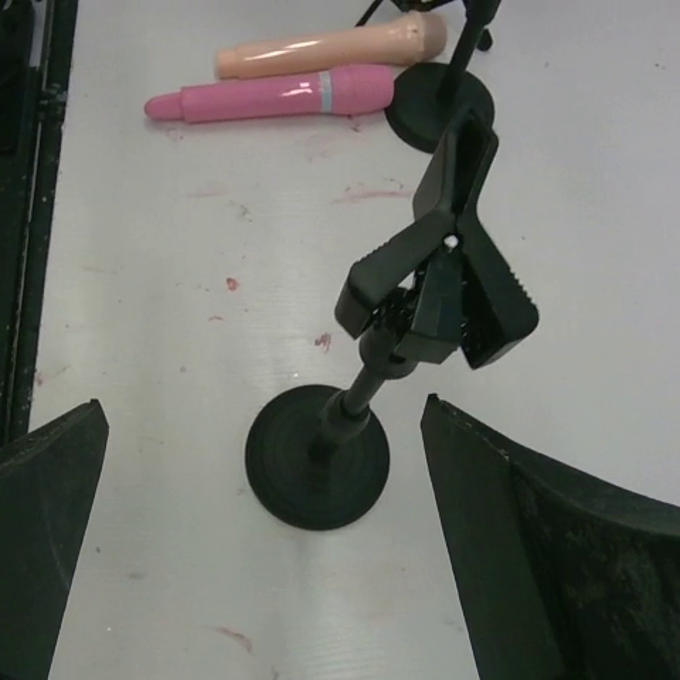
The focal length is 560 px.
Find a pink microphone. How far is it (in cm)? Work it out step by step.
Position in the image: (282, 97)
Endpoints: (144, 105), (393, 87)
Size in the image = sqrt((393 - 144)**2 + (105 - 87)**2) = 250 px
Actual size ~ 23.6 cm
Distance from the camera = focal length * actual size / size in the image = 560 * 23.6 / 250 = 52.9 cm
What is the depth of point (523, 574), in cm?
8.8
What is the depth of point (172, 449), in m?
0.42
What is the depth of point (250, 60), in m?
0.54
